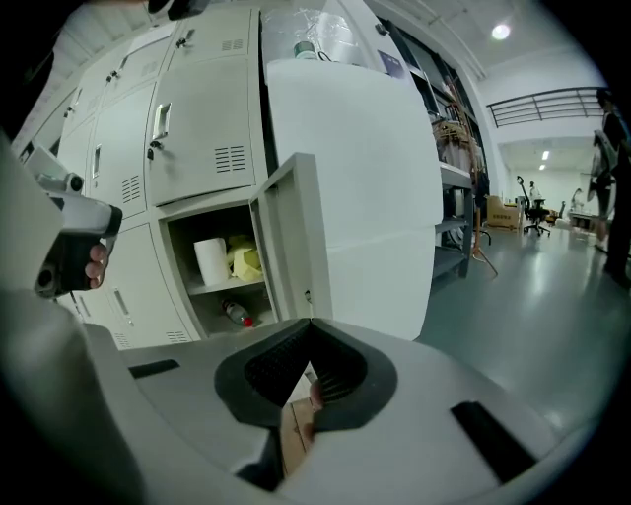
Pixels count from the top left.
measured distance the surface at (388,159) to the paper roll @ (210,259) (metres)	0.567
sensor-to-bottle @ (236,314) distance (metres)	0.510
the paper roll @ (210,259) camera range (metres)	0.381
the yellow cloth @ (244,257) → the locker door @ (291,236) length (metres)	0.268
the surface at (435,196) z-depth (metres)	0.392
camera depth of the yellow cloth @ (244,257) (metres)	0.398
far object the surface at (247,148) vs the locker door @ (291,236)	surface at (247,148)
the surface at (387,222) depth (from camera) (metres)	0.369
